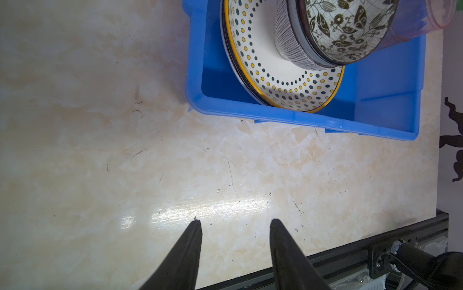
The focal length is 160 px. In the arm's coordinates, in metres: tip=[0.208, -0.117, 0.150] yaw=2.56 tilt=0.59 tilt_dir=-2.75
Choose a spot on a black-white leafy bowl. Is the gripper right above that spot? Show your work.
Black-white leafy bowl: pixel (328, 33)
Spot straight below the gripper: (195, 179)
Gap right in the picture ≈ 0.156 m
Gap up in the picture ≈ 0.177 m
Picture right, in the arm's axes = (cos(yaw), sin(yaw)) = (cos(2.56), sin(2.56)) = (-0.836, 0.549)
Picture up, in the arm's axes = (-sin(yaw), cos(yaw)) = (-0.549, -0.836)
Move = gap right × picture right + gap up × picture up = 0.156 × (-0.836, 0.549) + 0.177 × (-0.549, -0.836) = (-0.228, -0.062) m
Goal = tip + move = (0.208, -0.117) + (-0.228, -0.062) = (-0.020, -0.179) m
Distance to move = √((-0.228)² + (-0.062)²) = 0.236 m
Lined up (within 0.02 m)? 0.236 ≥ 0.02, so no
